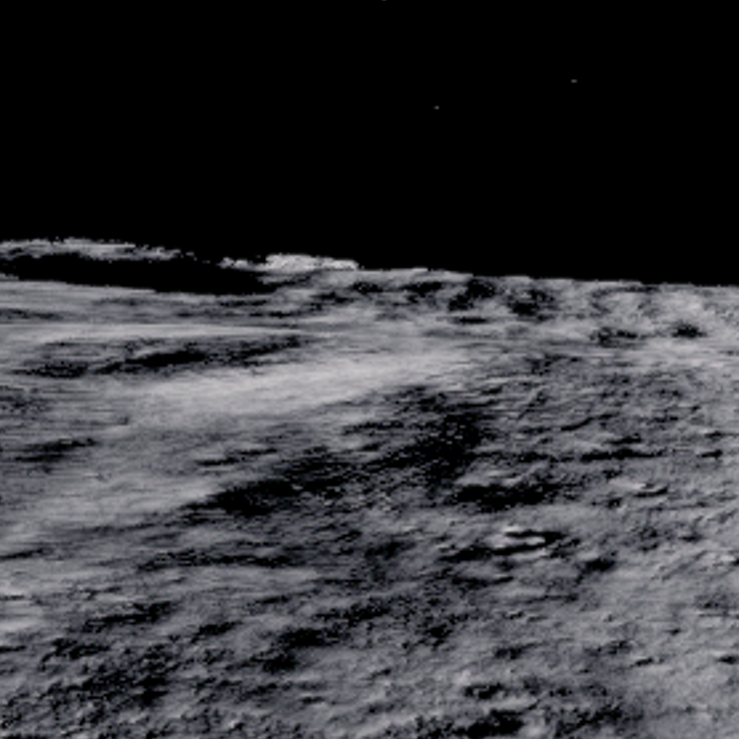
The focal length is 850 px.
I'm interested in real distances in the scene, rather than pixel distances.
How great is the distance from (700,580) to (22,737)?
12831mm

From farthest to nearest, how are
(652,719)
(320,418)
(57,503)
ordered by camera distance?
(320,418) → (57,503) → (652,719)

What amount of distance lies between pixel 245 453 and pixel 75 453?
14.5 feet

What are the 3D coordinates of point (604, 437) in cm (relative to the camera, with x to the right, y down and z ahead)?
(754, 201, 2876)

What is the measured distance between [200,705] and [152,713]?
0.57 metres

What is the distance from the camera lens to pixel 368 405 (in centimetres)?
3115

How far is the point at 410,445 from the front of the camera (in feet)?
84.3

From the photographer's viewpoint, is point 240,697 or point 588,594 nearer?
point 240,697

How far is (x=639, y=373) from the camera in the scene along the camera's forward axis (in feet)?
146

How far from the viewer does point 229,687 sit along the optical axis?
1059 cm

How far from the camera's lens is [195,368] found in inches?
1650

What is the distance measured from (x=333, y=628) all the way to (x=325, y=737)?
3268mm

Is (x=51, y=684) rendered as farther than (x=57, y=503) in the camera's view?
No

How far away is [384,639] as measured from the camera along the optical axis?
12.9 metres

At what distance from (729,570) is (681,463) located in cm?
864

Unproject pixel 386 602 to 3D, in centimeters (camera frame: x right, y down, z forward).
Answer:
(22, 364, 1447)

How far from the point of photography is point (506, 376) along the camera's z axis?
4004cm

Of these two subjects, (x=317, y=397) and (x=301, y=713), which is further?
(x=317, y=397)

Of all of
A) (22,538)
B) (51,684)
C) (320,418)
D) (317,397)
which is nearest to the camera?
(51,684)

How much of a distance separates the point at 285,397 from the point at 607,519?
14675 millimetres

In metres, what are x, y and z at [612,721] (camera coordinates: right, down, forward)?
(2.87, 4.13, 11.18)

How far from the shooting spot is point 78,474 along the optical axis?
1995cm

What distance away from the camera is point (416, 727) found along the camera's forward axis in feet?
33.9
